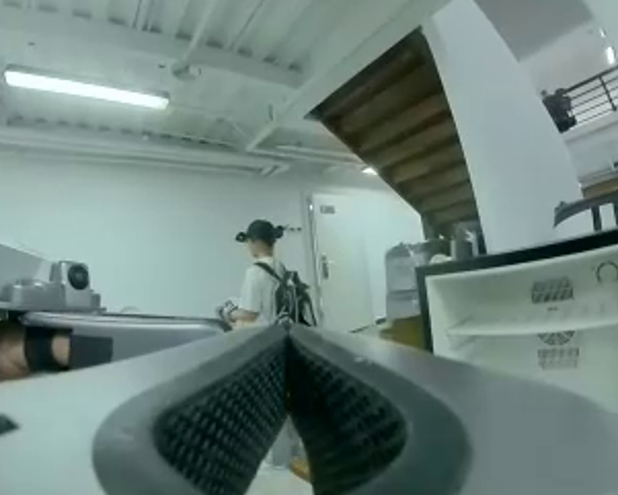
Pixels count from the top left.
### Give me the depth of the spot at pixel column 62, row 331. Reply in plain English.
It's roughly 0.13 m from the lens.

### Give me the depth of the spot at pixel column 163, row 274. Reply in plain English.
It's roughly 3.22 m from the lens.

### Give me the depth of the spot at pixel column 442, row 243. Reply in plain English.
It's roughly 2.74 m from the lens.

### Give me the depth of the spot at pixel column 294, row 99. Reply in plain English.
It's roughly 2.42 m from the lens.

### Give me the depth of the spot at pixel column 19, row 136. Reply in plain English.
It's roughly 2.07 m from the lens.

